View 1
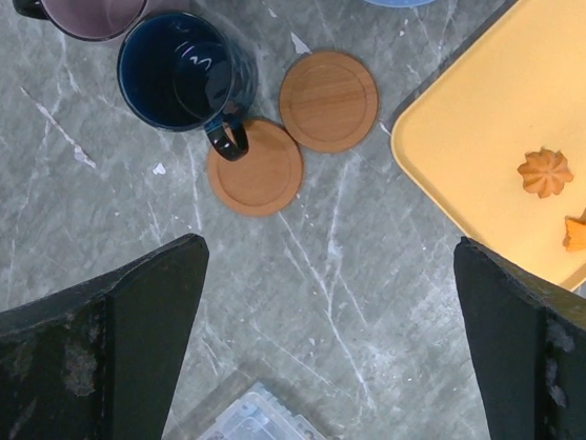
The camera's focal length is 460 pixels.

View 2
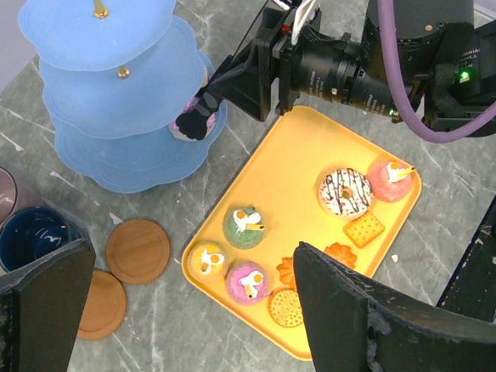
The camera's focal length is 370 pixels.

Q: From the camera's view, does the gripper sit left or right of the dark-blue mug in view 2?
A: Right
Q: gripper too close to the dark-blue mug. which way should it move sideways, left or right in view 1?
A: Right
